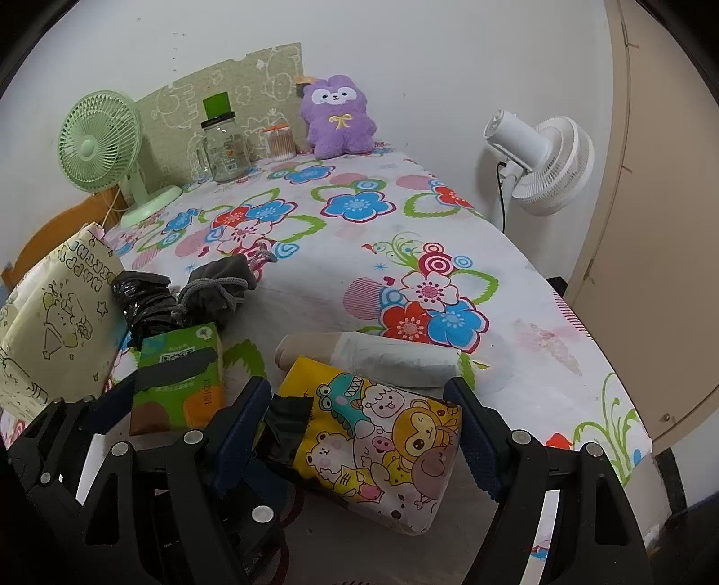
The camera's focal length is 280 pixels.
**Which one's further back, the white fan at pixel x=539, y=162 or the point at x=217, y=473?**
white fan at pixel x=539, y=162

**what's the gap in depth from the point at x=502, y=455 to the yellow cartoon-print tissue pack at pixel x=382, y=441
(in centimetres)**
2

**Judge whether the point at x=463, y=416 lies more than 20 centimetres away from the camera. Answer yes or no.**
No

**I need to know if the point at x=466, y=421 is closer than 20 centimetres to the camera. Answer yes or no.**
Yes

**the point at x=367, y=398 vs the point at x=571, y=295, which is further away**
point at x=571, y=295

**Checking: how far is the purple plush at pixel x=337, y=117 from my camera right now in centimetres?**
44

